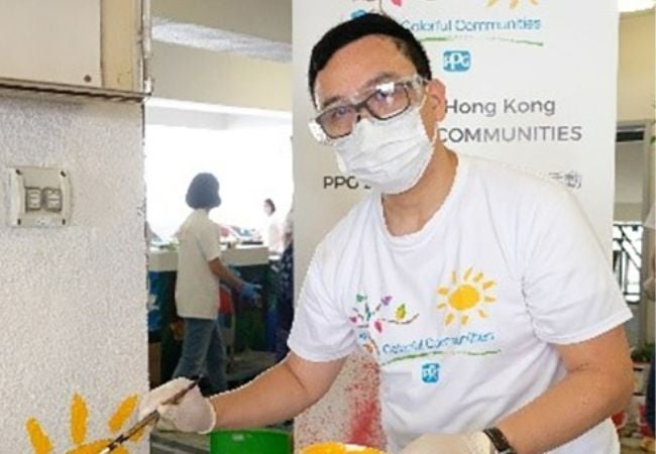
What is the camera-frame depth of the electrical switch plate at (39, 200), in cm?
119.2
